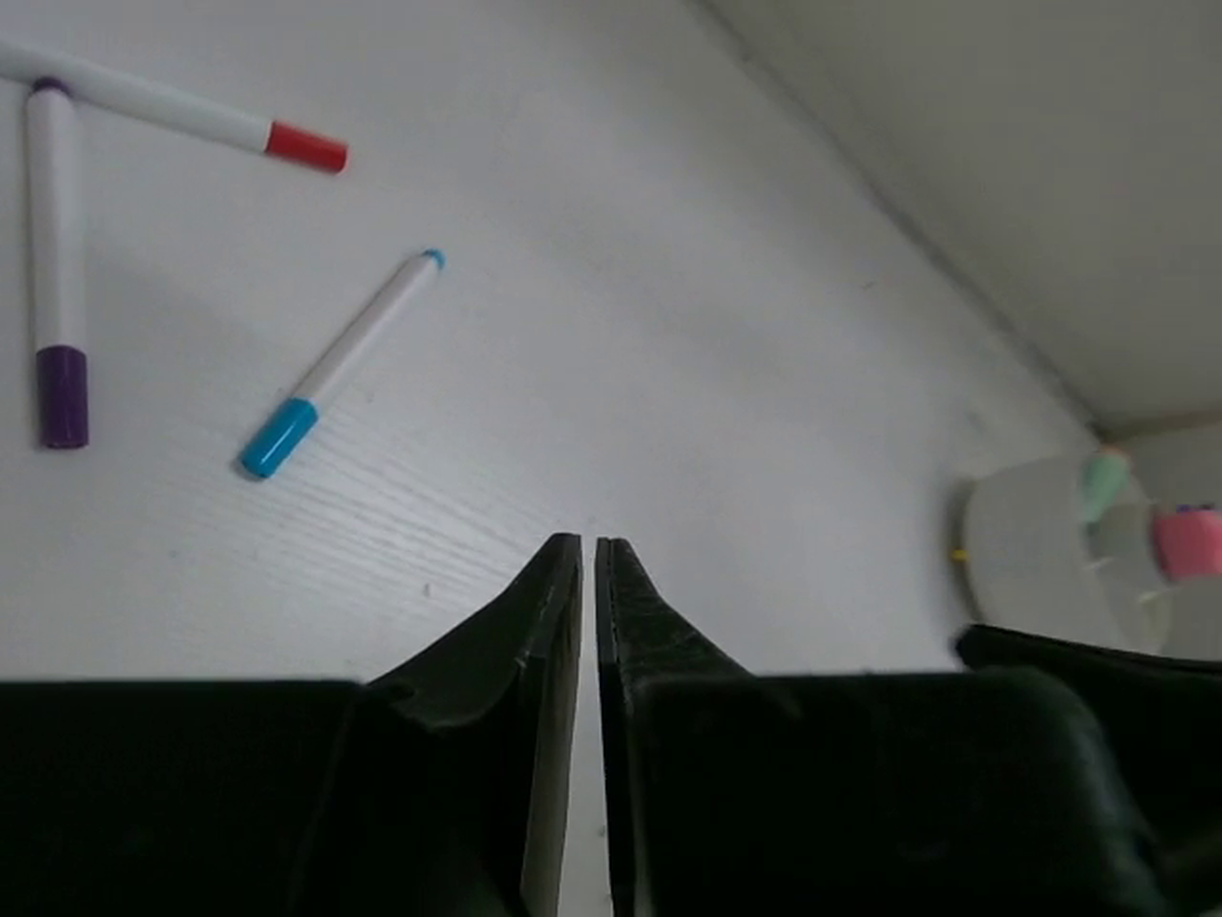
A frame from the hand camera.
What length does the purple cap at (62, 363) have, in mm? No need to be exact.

31 millimeters

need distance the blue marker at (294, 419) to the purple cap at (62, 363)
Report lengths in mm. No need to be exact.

69 millimeters

